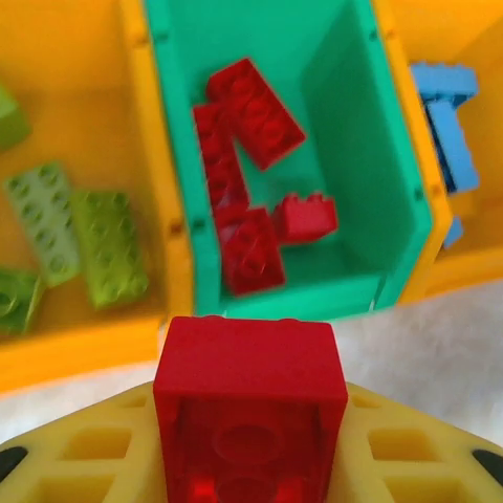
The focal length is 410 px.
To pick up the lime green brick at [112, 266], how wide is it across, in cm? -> 2.9 cm
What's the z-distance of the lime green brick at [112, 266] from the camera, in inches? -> 8.5 in
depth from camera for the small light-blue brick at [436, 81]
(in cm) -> 27.9 cm
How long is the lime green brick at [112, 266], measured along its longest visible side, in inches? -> 2.4 in
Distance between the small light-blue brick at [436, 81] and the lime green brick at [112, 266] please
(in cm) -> 24.5 cm
